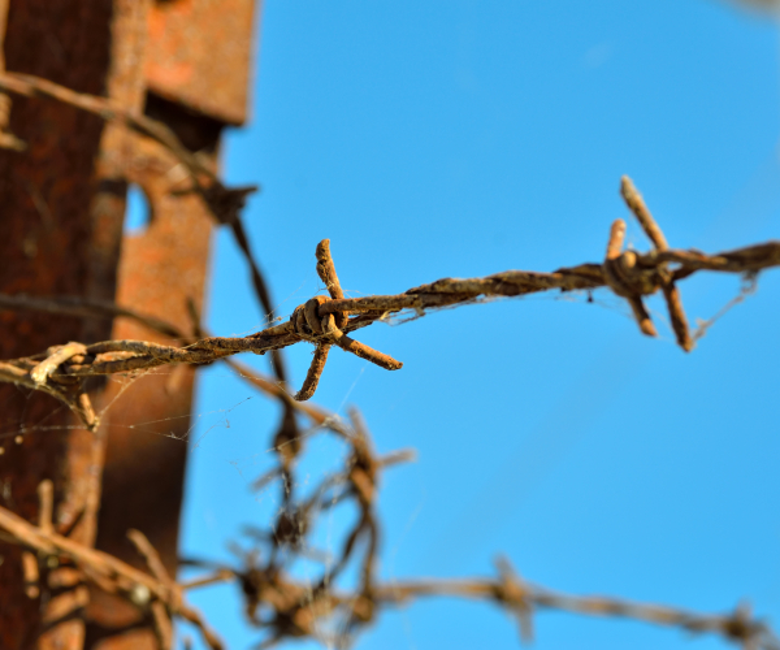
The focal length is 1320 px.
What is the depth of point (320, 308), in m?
0.31
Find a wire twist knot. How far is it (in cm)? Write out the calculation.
Position in the image: (329, 328)
Opposite edges: (313, 393), (317, 245)
Size in pixels = √((317 - 313)² + (393 - 245)²) = 148 px
True size ≈ 3.5 cm
Depth = focal length × true size / size in pixels = 1320 × 3.5 / 148 = 31.2 cm
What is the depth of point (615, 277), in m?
0.29
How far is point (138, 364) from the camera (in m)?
0.34
